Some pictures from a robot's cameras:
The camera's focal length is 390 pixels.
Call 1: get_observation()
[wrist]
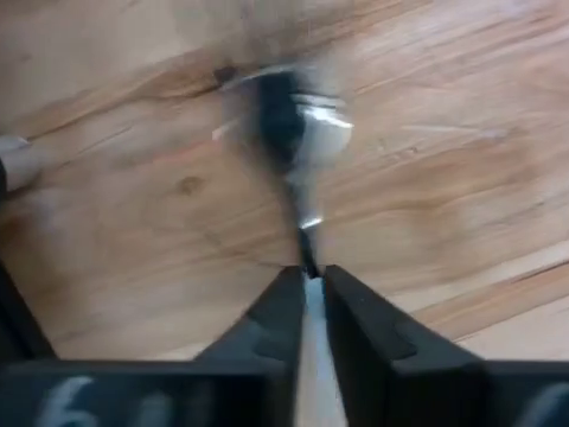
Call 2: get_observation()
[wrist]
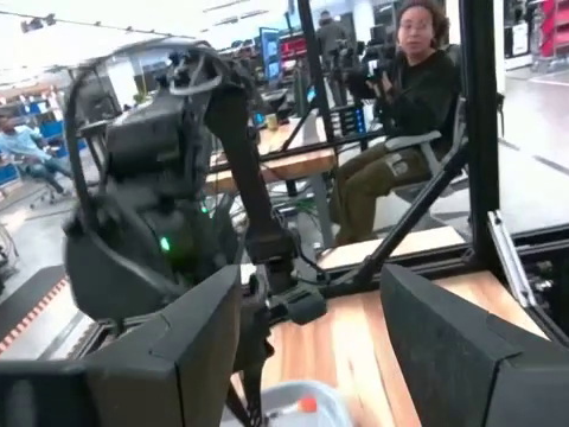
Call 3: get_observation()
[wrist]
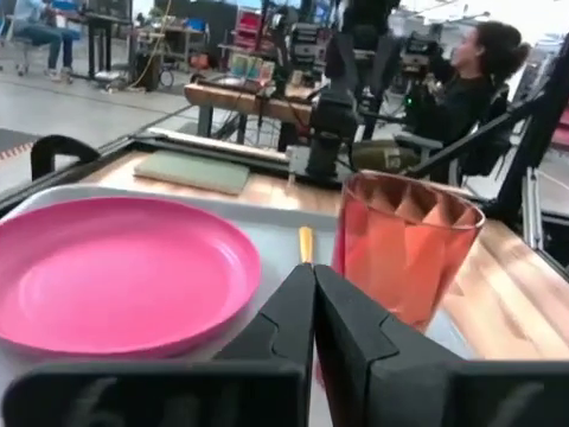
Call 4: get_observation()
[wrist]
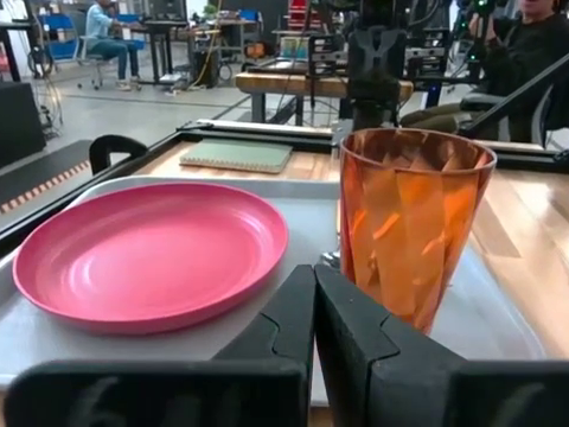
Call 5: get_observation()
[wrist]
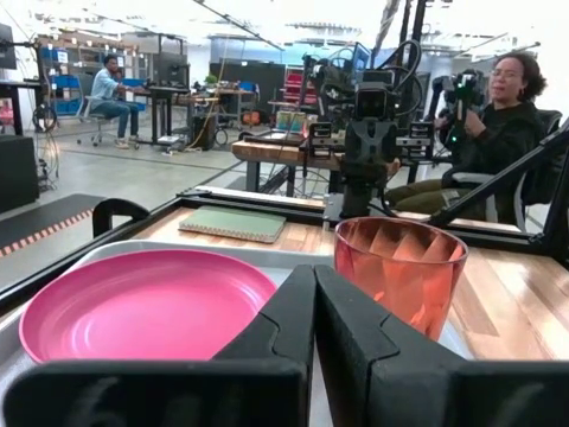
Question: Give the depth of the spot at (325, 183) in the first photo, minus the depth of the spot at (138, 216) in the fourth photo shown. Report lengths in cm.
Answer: -34.1 centimeters

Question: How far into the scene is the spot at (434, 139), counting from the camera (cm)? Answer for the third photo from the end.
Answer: about 200.1 centimeters

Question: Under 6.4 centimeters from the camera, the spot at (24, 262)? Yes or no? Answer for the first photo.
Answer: no

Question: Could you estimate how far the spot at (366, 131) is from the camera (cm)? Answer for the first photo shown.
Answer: about 10.4 centimeters

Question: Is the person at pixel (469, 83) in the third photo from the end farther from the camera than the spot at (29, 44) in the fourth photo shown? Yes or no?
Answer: no

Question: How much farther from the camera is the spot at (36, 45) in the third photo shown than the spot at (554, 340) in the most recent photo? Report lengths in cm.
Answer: 477.4 centimeters

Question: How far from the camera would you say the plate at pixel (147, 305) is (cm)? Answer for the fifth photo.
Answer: about 43.8 centimeters

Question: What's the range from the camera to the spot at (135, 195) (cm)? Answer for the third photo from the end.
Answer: about 50.7 centimeters

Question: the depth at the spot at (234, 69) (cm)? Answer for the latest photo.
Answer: about 550.4 centimeters

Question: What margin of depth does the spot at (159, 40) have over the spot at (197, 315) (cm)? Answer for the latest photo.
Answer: about 495.7 centimeters

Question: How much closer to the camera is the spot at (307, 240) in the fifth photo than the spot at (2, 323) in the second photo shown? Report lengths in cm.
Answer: 220.9 centimeters

